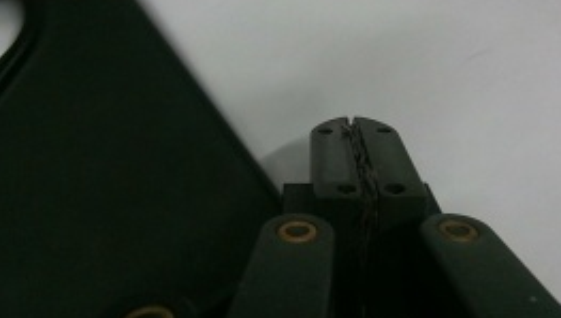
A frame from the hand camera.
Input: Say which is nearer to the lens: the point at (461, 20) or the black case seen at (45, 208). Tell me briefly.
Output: Should be the black case seen at (45, 208).
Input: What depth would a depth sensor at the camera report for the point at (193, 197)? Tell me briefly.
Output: 9.9 cm.
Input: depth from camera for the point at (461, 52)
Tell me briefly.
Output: Close to 12.5 cm.
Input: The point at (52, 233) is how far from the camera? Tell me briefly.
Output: Somewhere near 9.7 cm.
